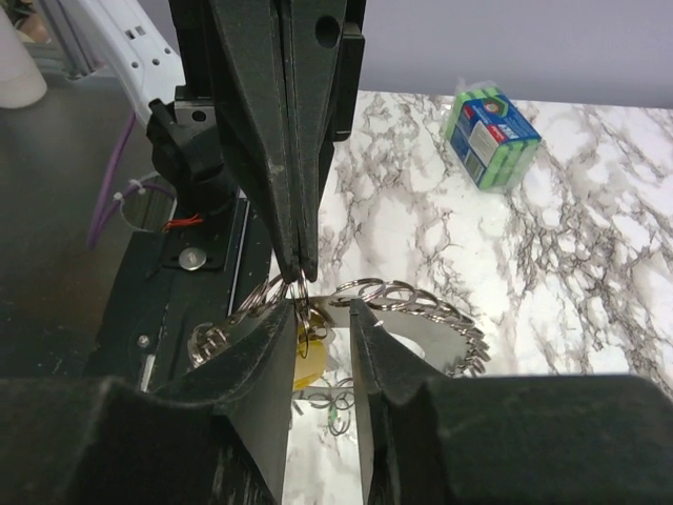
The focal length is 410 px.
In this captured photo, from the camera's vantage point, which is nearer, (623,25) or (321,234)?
(321,234)

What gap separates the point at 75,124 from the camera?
22.82 inches

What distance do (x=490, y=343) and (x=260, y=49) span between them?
385mm

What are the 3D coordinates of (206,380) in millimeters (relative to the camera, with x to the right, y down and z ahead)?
(-25, 24, 78)

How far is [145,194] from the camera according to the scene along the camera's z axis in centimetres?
51.6

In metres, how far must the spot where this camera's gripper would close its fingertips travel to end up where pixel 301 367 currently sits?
0.025

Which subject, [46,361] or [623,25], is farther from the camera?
[623,25]

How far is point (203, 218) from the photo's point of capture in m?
0.488

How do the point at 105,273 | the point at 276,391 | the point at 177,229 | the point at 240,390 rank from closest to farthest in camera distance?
1. the point at 240,390
2. the point at 276,391
3. the point at 105,273
4. the point at 177,229

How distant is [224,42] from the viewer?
125 mm

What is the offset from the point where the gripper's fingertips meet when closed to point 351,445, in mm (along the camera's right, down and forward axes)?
(17, 150, 216)

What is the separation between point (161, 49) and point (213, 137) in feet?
0.299

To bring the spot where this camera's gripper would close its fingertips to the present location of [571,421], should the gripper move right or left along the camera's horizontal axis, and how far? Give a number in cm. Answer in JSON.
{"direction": "right", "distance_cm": 2.4}

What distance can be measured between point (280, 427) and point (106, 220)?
469 millimetres

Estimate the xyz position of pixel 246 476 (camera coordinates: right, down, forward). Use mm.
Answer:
(-16, 38, 71)

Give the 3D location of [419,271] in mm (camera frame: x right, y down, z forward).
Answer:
(91, 20, 473)

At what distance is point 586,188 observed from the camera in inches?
22.23

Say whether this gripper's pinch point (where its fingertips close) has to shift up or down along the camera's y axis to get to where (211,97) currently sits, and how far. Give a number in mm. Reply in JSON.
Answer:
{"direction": "up", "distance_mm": 89}

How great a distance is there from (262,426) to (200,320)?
1.202ft

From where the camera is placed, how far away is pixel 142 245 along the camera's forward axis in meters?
0.469

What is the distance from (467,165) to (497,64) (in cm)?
22.0

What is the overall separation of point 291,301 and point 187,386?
2.82 inches

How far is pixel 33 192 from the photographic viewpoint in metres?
0.506

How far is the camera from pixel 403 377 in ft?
0.259

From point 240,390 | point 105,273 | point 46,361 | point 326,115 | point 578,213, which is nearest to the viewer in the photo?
point 240,390

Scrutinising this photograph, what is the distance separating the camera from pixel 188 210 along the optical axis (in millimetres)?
491

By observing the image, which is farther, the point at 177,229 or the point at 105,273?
the point at 177,229
